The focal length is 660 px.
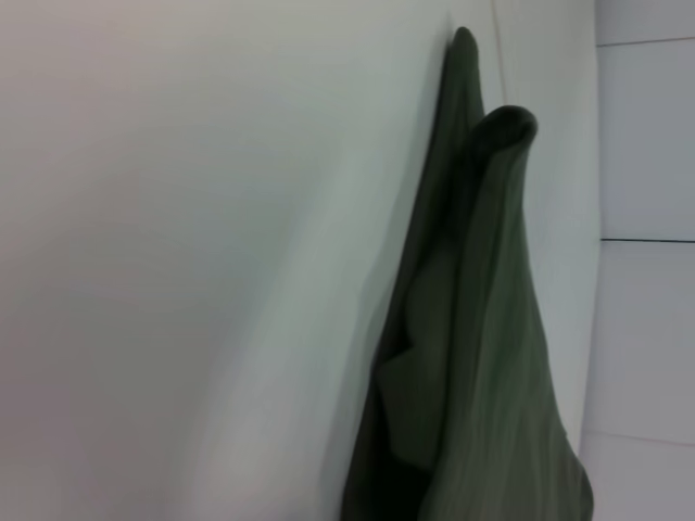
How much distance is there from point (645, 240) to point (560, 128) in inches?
25.05

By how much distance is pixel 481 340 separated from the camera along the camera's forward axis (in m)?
0.23

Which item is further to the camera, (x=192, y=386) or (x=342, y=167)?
(x=342, y=167)

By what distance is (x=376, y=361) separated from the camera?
222 mm

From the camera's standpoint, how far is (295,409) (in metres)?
0.17

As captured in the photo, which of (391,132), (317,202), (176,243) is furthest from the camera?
(391,132)

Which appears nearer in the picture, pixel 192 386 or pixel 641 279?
pixel 192 386

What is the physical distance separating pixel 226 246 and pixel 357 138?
0.08m

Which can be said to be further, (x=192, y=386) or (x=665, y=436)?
(x=665, y=436)

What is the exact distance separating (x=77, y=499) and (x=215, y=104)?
7.8cm

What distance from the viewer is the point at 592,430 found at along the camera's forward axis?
3.288 ft

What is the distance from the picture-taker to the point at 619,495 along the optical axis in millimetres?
927

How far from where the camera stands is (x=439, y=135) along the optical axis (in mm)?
265

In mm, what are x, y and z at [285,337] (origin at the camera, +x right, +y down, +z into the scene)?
(-14, 18, 164)

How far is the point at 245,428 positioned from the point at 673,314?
108.5cm

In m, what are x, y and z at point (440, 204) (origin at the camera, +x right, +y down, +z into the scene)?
(0.040, -0.024, 0.261)

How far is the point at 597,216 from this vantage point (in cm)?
112.0

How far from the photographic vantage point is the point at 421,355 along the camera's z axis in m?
0.22

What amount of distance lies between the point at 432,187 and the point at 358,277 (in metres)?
0.07

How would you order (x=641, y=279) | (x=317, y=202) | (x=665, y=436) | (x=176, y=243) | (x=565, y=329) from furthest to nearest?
(x=641, y=279), (x=665, y=436), (x=565, y=329), (x=317, y=202), (x=176, y=243)

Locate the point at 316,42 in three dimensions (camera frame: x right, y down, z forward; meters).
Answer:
(-0.006, -0.059, 0.176)

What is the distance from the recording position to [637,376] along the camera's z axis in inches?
40.66

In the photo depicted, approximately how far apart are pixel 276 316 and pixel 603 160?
104.8 cm
